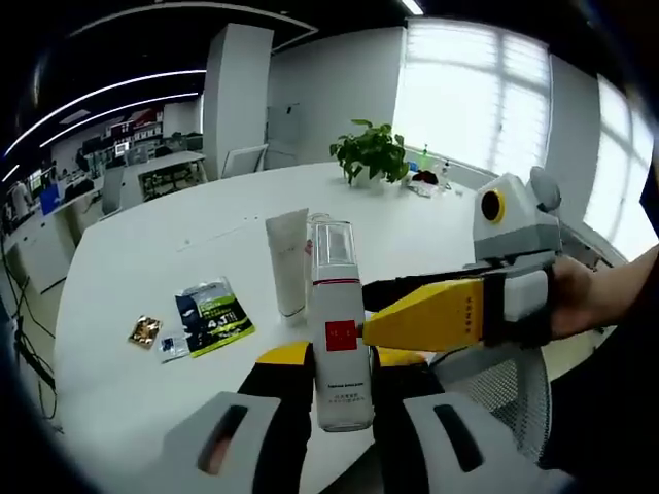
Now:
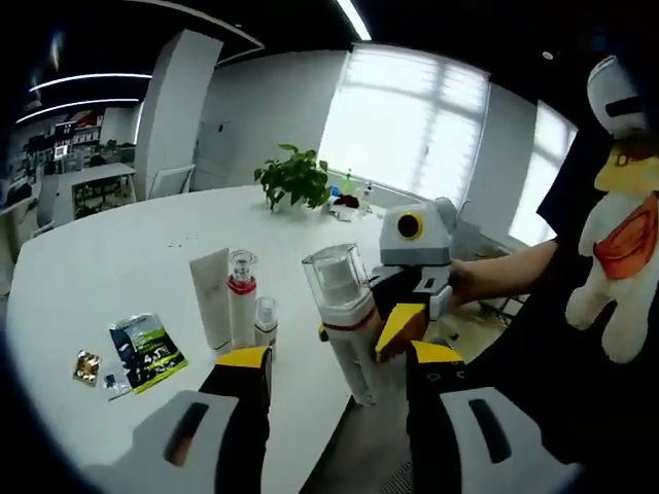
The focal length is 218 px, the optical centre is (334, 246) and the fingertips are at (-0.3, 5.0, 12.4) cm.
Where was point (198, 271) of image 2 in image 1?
[274, 230]
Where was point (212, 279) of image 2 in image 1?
[289, 240]
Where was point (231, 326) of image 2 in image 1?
[305, 294]
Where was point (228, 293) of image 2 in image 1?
[304, 258]
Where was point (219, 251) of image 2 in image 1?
[298, 211]
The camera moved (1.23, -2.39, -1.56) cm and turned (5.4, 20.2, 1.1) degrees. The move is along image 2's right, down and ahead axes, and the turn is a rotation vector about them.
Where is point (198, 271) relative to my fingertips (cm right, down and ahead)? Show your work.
In image 1: (274, 230)
Lens distortion: too large to triangulate
Depth by eye ≈ 21.5 cm
Right of the camera ≈ -15.7 cm
Down from the camera ≈ 2.9 cm
From the fingertips = (right, down, depth) − fingertips = (-15.7, 2.9, 21.5) − (-0.3, 5.0, 12.4) = (-15.4, -2.1, 9.1) cm
Between the fingers? no
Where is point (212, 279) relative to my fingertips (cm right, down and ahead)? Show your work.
In image 1: (289, 240)
Lens distortion: too large to triangulate
Depth by eye ≈ 23.9 cm
Right of the camera ≈ -15.1 cm
Down from the camera ≈ 4.1 cm
From the fingertips = (right, down, depth) − fingertips = (-15.1, 4.1, 23.9) − (-0.3, 5.0, 12.4) = (-14.8, -0.9, 11.5) cm
Between the fingers? no
